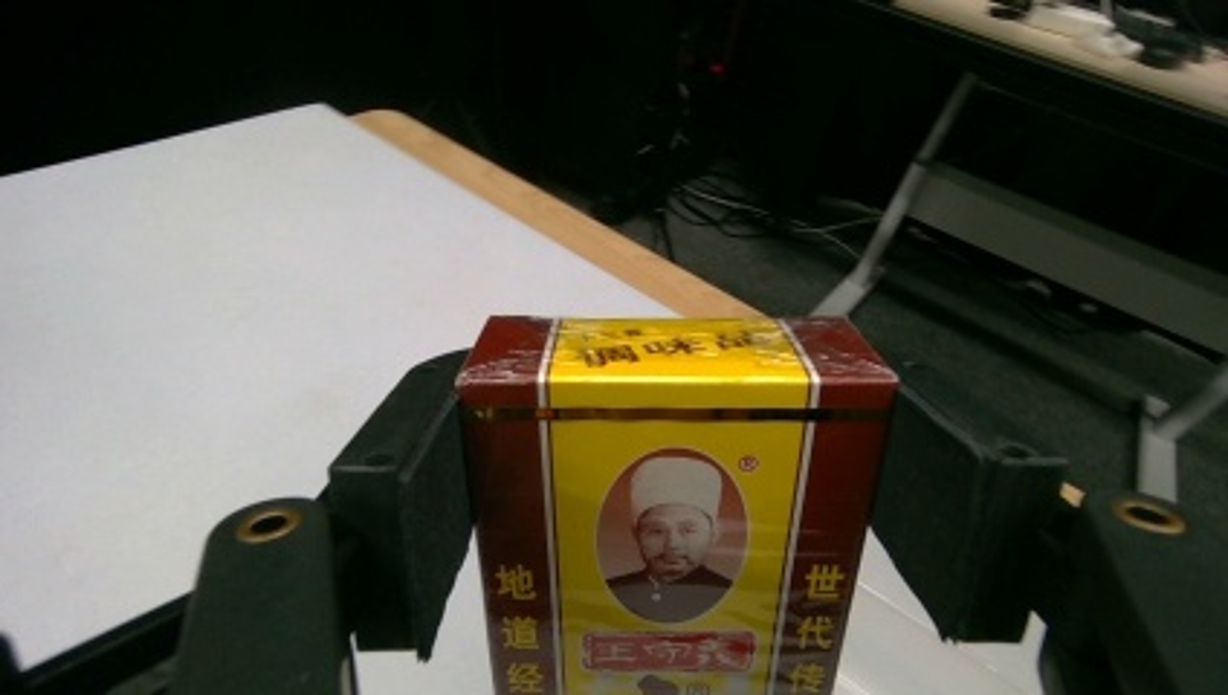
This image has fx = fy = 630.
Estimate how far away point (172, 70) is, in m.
0.95
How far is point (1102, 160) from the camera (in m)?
1.47
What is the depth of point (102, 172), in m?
0.43
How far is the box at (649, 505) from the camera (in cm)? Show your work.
Actual size ≈ 5.6 cm
Edge pixels: (475, 504), (869, 508)
Size in pixels = √((869 - 475)² + (508 - 504)²) = 394 px
Distance = focal length · actual size / size in pixels = 630 · 5.6 / 394 = 9.0 cm
